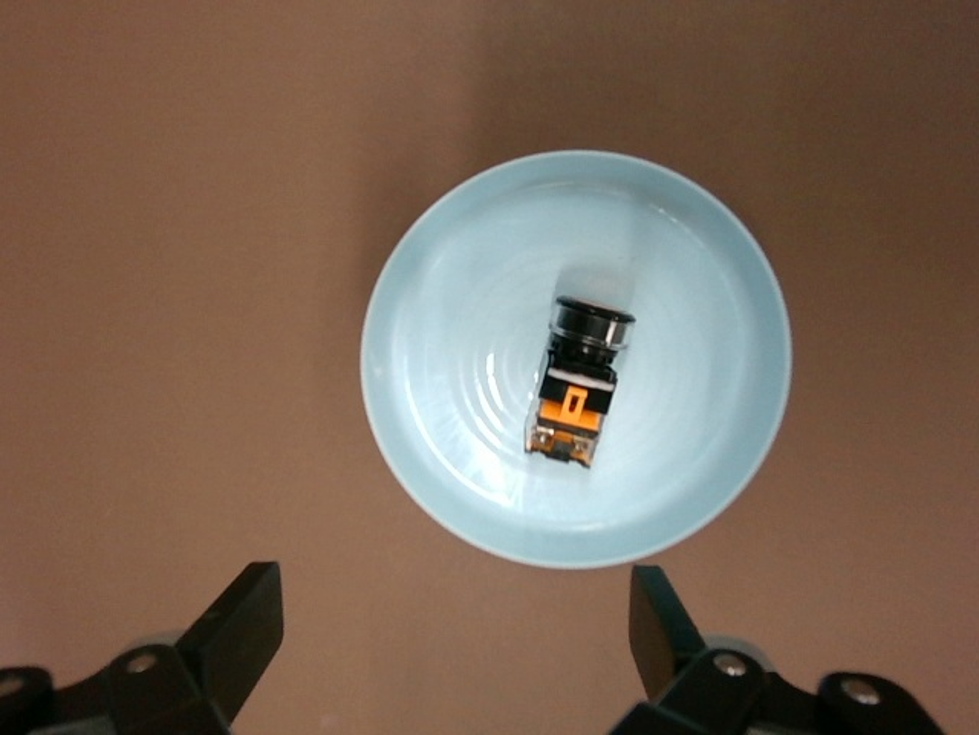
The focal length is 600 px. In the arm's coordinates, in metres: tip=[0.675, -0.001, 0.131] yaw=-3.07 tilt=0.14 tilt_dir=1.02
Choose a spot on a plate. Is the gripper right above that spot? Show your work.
Plate: pixel (444, 444)
Where the gripper would land: (494, 453)
Error right in the image ≈ -0.024 m
Error up in the image ≈ 0.005 m
Image right, in the arm's axes = (cos(yaw), sin(yaw)) = (cos(-3.07), sin(-3.07)) = (-0.997, -0.072)
Image up, in the arm's axes = (-sin(yaw), cos(yaw)) = (0.072, -0.997)
Move = error right * image right + error up * image up = -0.024 * (-0.997, -0.072) + 0.005 * (0.072, -0.997) = (0.024, -0.003) m
New position = tip + move = (0.675, -0.001) + (0.024, -0.003) = (0.699, -0.004) m
Distance to move = sqrt(0.024^2 + (-0.003)^2) = 0.024 m
Lined up (within 0.02 m)? 0.024 >= 0.02, so no
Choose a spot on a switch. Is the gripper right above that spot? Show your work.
Switch: pixel (578, 383)
Where the gripper would land: (494, 453)
Error right in the image ≈ 0.038 m
Error up in the image ≈ 0.041 m
Image right, in the arm's axes = (cos(yaw), sin(yaw)) = (cos(-3.07), sin(-3.07)) = (-0.997, -0.072)
Image up, in the arm's axes = (-sin(yaw), cos(yaw)) = (0.072, -0.997)
Move = error right * image right + error up * image up = 0.038 * (-0.997, -0.072) + 0.041 * (0.072, -0.997) = (-0.035, -0.044) m
New position = tip + move = (0.675, -0.001) + (-0.035, -0.044) = (0.640, -0.045) m
Distance to move = sqrt((-0.035)^2 + (-0.044)^2) = 0.056 m
Lined up (within 0.02 m)? 0.056 >= 0.02, so no
